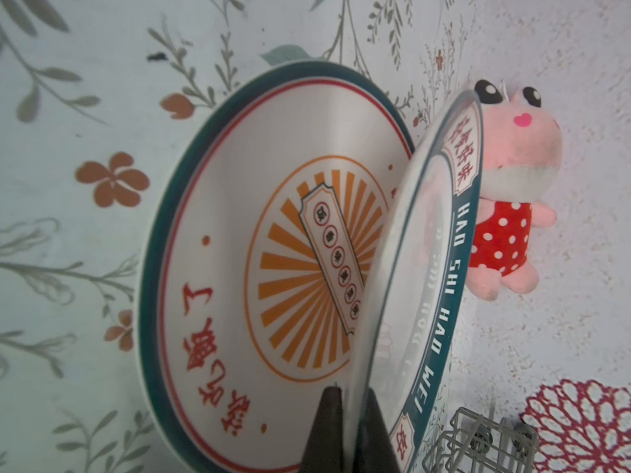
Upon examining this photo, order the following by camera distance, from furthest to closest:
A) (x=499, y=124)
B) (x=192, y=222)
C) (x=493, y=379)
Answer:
(x=493, y=379) > (x=499, y=124) > (x=192, y=222)

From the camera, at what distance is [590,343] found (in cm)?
29.2

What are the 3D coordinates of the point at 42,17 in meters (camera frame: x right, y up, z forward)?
(-0.070, 0.053, 0.085)

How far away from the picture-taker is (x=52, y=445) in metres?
0.10

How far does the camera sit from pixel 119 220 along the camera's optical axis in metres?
0.10

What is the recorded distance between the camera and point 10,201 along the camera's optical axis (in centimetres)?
8.5

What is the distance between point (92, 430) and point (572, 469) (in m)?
0.49

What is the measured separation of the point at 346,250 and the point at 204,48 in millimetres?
104

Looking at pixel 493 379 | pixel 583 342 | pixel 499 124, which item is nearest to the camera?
pixel 499 124

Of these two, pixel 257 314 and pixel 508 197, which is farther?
pixel 508 197

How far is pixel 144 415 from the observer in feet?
0.37

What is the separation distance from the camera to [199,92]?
0.370 ft

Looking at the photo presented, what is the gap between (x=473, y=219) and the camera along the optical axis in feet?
0.54

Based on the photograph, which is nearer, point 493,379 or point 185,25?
point 185,25

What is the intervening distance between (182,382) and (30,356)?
0.04 meters

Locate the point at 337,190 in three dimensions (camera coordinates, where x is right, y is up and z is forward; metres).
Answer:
(0.012, 0.022, 0.152)

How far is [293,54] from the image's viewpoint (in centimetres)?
13.9

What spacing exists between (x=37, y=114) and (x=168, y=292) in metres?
0.06

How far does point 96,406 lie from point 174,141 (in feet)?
0.28

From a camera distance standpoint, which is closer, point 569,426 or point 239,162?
point 239,162

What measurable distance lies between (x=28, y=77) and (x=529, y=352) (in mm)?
461

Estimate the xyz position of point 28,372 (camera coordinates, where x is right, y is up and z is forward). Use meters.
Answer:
(-0.078, -0.035, 0.090)

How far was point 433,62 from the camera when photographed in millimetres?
238
